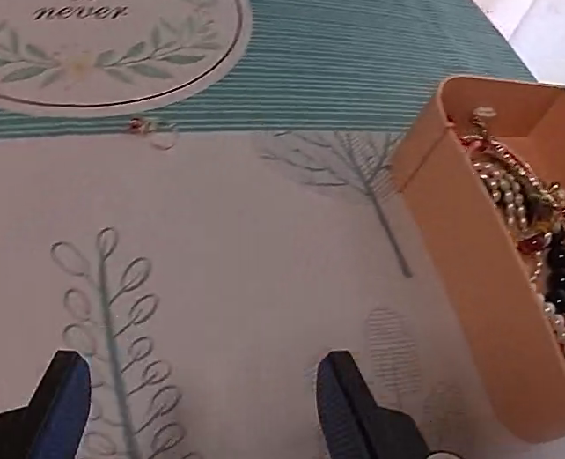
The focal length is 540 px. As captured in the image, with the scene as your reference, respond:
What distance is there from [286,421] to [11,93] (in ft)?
0.61

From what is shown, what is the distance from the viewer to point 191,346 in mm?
190

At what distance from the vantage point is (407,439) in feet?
0.28

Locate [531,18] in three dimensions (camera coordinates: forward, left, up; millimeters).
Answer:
(510, -276, 221)

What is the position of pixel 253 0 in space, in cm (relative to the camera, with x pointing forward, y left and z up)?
(32.0, 1.6, 14.5)

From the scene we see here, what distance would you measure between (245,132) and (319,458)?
151 millimetres

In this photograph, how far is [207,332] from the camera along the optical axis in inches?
7.65

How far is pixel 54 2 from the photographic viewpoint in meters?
0.27

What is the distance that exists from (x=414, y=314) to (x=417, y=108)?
13.7 cm

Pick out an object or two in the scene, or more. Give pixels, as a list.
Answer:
- small ring (163, 137)

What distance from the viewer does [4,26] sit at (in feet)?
0.80

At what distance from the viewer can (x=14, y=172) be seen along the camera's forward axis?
20.3 centimetres

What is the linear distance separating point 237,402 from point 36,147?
135 mm

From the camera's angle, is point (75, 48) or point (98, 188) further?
point (75, 48)

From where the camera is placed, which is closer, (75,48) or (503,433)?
(503,433)

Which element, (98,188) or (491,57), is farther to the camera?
(491,57)

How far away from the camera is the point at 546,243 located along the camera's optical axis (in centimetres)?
26.5

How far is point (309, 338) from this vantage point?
0.21 metres
